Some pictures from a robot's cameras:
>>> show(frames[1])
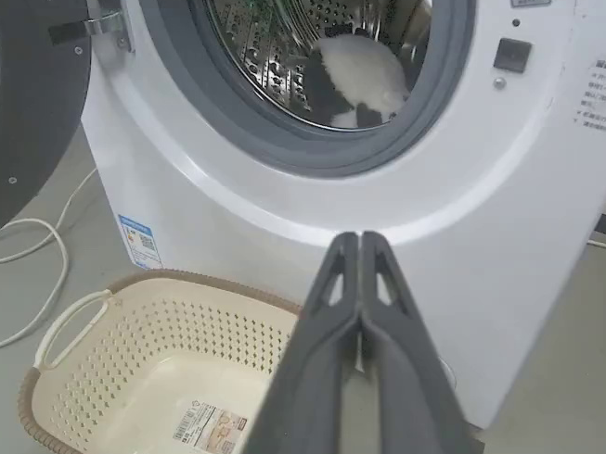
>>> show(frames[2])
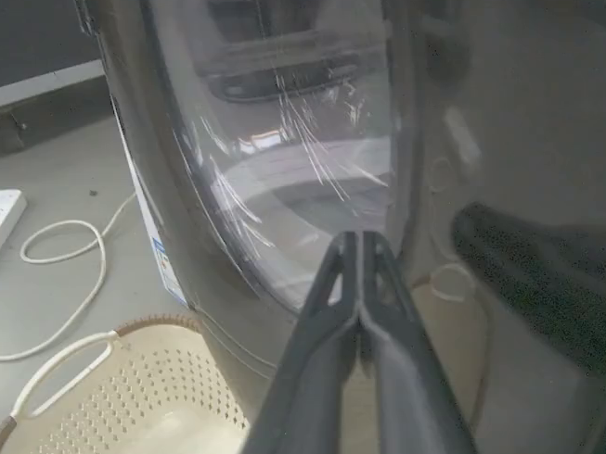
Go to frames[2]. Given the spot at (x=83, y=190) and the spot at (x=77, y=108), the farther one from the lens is the spot at (x=77, y=108).
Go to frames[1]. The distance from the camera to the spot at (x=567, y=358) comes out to 67 cm.
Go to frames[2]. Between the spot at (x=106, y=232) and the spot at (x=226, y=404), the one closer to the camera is the spot at (x=226, y=404).
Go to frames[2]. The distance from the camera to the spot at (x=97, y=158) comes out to 111 cm.
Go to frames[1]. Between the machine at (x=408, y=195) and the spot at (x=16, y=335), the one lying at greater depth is the spot at (x=16, y=335).
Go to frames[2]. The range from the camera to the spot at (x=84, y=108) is 133 cm.
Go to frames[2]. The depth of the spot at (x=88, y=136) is 120 cm.
